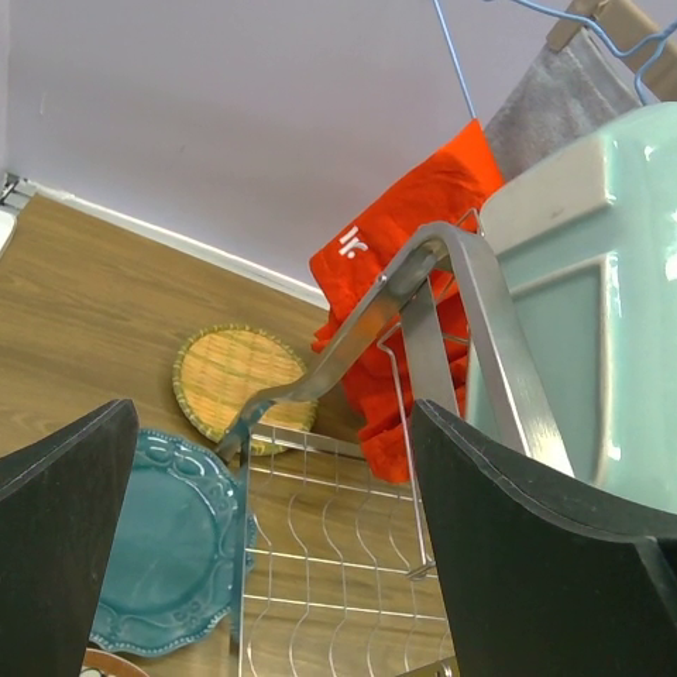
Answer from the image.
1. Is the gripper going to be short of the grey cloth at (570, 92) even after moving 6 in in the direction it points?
yes
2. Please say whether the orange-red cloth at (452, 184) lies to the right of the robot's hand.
yes
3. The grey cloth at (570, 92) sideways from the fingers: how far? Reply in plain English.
Centering the tool tip on the grey cloth at (570, 92) calls for a sideways translation of 23.5 cm to the right.
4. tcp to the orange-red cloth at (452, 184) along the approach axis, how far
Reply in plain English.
Ignoring sideways offset, the orange-red cloth at (452, 184) is ahead of the fingertips along the tool axis by 34.5 cm.
